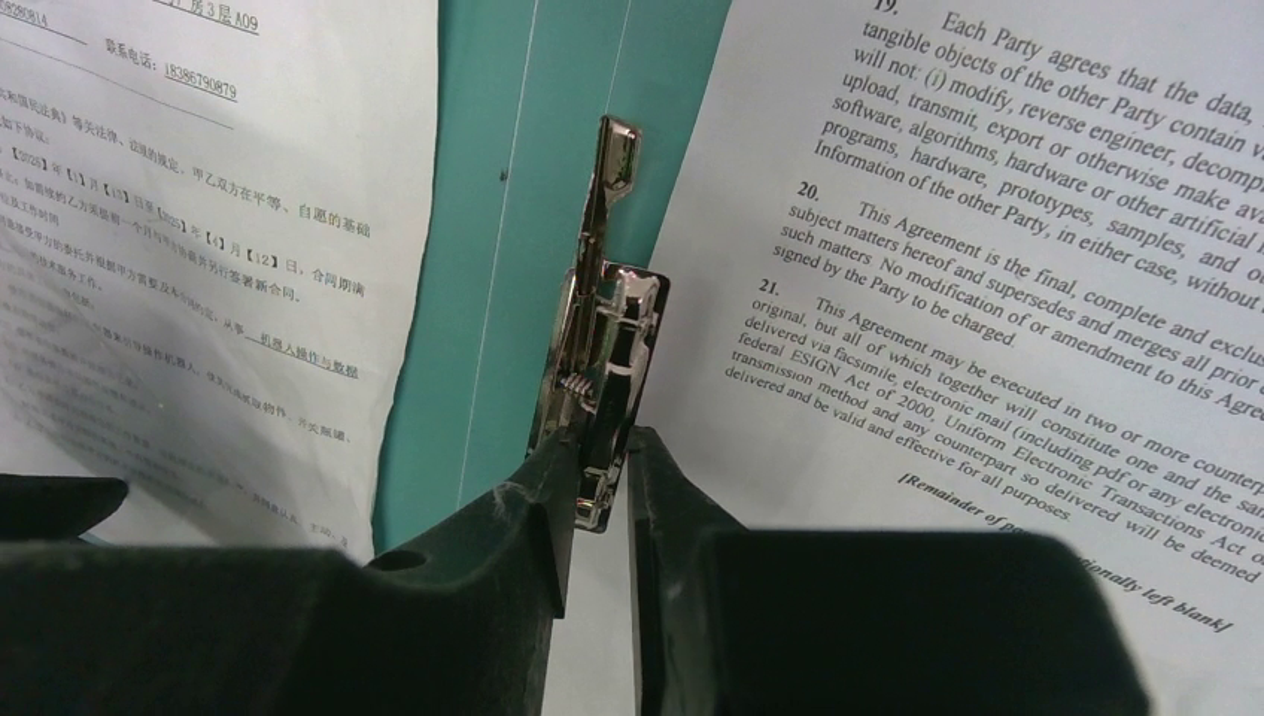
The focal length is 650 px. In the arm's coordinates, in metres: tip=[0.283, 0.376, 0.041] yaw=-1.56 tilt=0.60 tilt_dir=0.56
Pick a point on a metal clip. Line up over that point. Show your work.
Metal clip: at (611, 291)
Spot straight below the gripper: (599, 441)
Error right in the picture ~ 0.000 m
Error up in the picture ~ 0.033 m
Picture right, in the arm's axes = (cos(yaw), sin(yaw)) = (cos(-1.56), sin(-1.56)) = (0.011, -1.000)
Picture up, in the arm's axes = (-sin(yaw), cos(yaw)) = (1.000, 0.011)
Move = error right * picture right + error up * picture up = 0.000 * (0.011, -1.000) + 0.033 * (1.000, 0.011) = (0.033, 0.000) m
New position = tip + move = (0.283, 0.376) + (0.033, 0.000) = (0.316, 0.376) m
Length of the move = sqrt(0.033**2 + 0.000**2) = 0.033 m
Lined up to begin with (within 0.02 m)? 0.033 >= 0.02, so no
